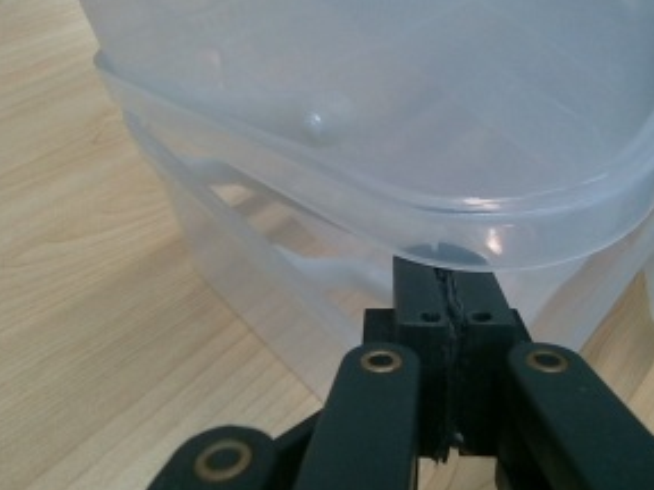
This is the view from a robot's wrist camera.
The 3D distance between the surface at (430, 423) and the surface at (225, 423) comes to 16.3 cm.
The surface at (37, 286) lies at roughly 25.9 cm from the camera.
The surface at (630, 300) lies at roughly 26.6 cm from the camera.
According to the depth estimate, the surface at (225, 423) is 22.3 cm from the camera.
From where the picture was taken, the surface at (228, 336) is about 24.7 cm away.
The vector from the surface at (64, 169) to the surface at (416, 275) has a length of 27.1 cm.
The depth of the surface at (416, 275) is 9.6 cm.
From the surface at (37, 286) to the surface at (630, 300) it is 31.7 cm.
